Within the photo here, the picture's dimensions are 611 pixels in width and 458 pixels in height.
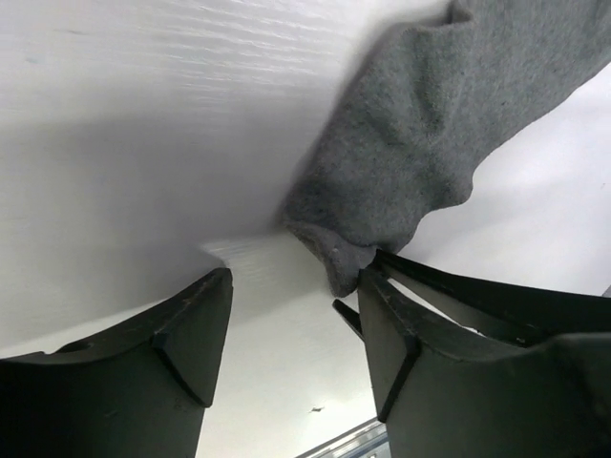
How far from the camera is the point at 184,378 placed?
0.300 feet

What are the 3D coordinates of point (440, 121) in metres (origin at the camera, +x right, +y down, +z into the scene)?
(0.050, -0.043, 0.140)

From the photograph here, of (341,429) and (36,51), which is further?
(341,429)

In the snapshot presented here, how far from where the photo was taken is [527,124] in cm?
18.9

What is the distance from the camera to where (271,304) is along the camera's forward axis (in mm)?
177

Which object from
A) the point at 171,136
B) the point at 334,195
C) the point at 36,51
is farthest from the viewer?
the point at 334,195

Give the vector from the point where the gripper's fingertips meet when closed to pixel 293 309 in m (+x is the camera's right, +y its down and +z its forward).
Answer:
(-0.001, 0.022, 0.038)

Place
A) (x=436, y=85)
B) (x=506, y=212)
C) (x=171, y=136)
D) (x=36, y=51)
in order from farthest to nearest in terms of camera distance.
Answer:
(x=506, y=212), (x=436, y=85), (x=171, y=136), (x=36, y=51)

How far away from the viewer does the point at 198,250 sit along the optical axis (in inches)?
5.35

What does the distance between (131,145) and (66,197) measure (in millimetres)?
23

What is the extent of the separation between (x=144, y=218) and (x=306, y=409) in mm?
207

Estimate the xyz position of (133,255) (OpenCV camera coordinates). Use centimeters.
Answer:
(-5.8, 0.7, 12.4)

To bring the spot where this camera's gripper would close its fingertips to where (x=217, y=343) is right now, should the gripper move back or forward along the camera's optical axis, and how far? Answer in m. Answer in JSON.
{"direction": "back", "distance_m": 0.026}

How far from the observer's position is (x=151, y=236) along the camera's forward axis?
123mm

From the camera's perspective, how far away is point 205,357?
0.110 m

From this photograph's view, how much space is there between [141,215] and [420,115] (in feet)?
0.341

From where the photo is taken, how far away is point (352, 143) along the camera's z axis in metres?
0.138

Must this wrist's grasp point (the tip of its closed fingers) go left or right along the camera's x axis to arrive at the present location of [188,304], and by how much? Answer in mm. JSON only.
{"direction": "left", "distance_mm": 27}

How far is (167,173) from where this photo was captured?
4.44 inches

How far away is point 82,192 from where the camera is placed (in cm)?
10.4

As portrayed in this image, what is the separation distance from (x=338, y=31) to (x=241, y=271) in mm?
94

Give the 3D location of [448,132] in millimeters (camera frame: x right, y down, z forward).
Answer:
(58, -42, 153)

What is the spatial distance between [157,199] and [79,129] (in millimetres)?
29

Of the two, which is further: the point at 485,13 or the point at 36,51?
the point at 485,13

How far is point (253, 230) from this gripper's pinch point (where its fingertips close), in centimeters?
2.4

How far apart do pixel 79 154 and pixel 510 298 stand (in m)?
0.148
